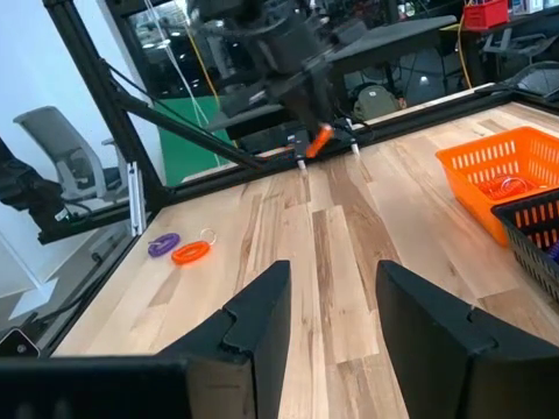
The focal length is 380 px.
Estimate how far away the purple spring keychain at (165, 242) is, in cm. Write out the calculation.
Physical size ≈ 5.2 cm
Endpoints: (148, 253), (178, 235)
Size in the image = √((178 - 148)² + (253 - 235)²) = 35 px
Depth = focal length × physical size / size in the image = 380 × 5.2 / 35 = 56.5 cm
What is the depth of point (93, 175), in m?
2.450
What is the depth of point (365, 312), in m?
0.333
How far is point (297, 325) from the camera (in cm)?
34.6
